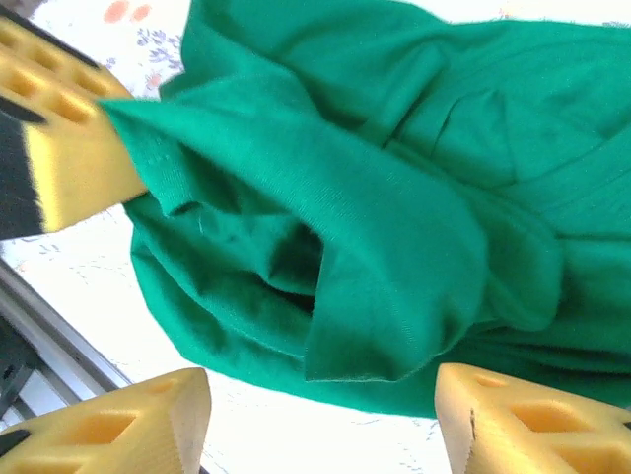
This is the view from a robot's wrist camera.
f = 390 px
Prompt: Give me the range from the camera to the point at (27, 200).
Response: Approx. 10.4 cm.

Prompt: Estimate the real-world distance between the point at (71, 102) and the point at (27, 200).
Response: Approx. 3.0 cm.

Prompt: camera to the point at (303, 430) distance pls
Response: Approx. 21.4 cm.

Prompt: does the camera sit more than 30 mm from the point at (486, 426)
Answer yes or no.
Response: Yes.

